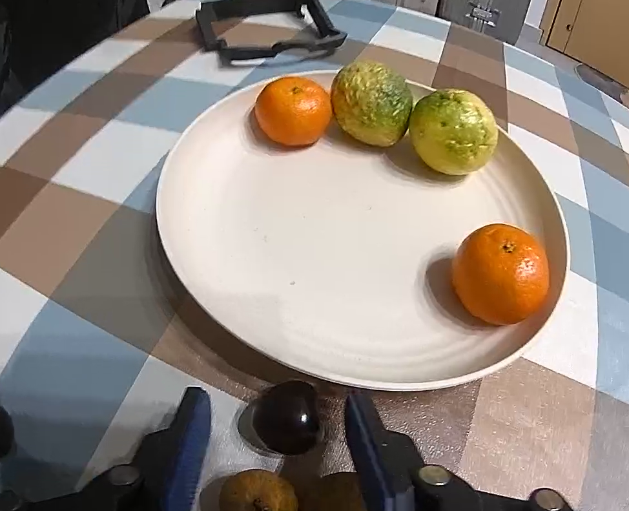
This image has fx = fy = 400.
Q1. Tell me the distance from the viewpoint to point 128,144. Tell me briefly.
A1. The camera is separated from point 128,144 by 22.6 cm.

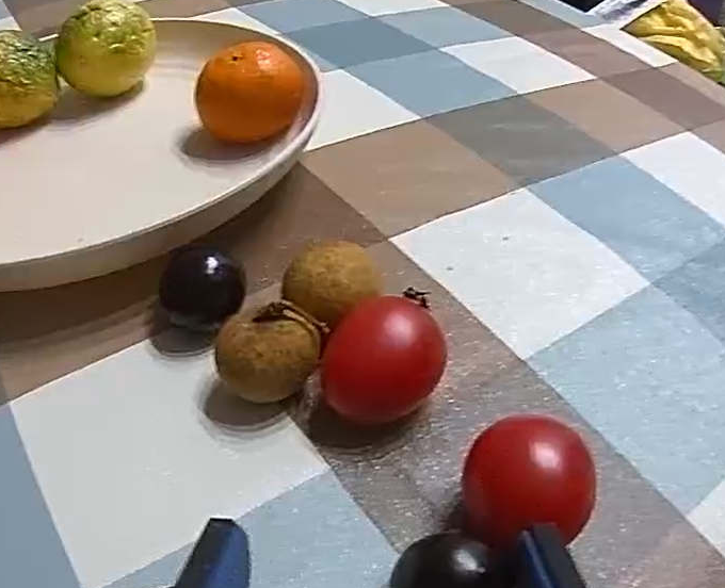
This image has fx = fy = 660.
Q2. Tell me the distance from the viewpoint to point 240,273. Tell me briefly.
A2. The camera is separated from point 240,273 by 18.1 cm.

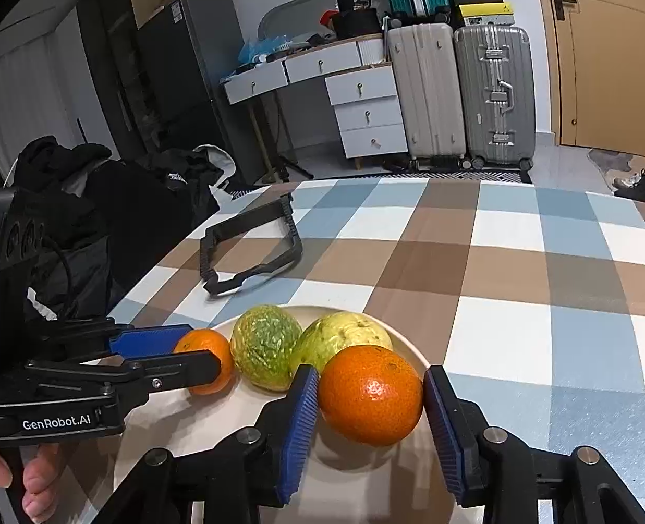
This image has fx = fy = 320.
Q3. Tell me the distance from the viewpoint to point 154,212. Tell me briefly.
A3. The camera is separated from point 154,212 by 66.2 cm.

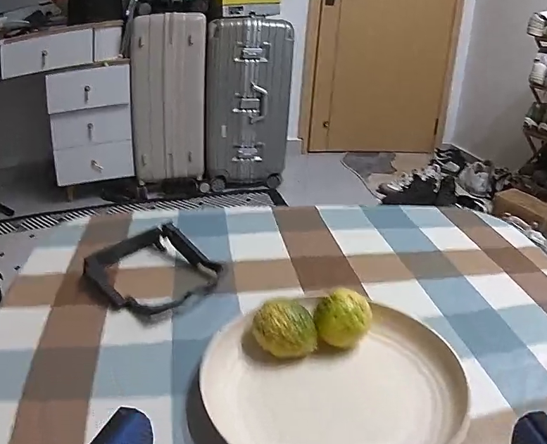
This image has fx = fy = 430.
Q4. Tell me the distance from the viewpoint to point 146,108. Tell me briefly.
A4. The camera is separated from point 146,108 by 164.8 cm.

